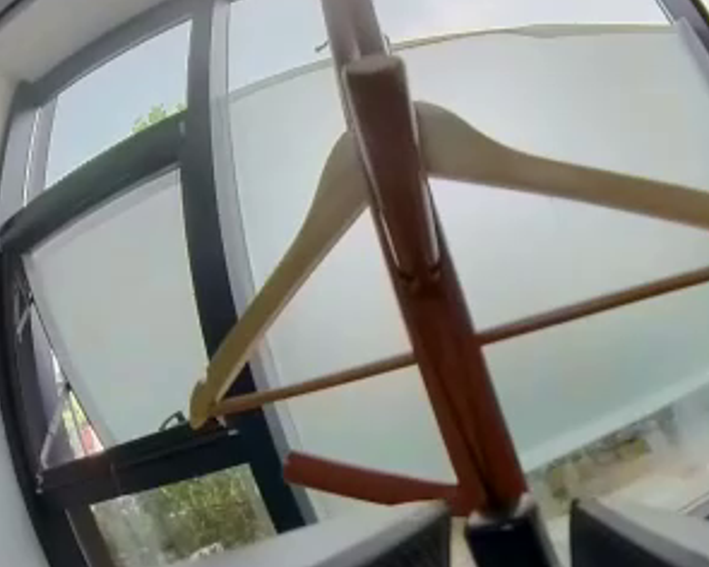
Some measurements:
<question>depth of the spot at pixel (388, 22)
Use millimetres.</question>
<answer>Roughly 1114 millimetres.</answer>
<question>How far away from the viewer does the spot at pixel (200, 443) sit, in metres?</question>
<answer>Roughly 0.862 metres.</answer>
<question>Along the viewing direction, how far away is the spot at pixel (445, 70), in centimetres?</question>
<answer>Roughly 100.3 centimetres.</answer>
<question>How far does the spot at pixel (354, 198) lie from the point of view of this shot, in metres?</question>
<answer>Roughly 0.218 metres.</answer>
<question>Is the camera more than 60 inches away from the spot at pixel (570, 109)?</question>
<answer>No.</answer>
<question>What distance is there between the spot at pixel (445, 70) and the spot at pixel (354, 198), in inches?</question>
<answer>Roughly 39.7 inches.</answer>
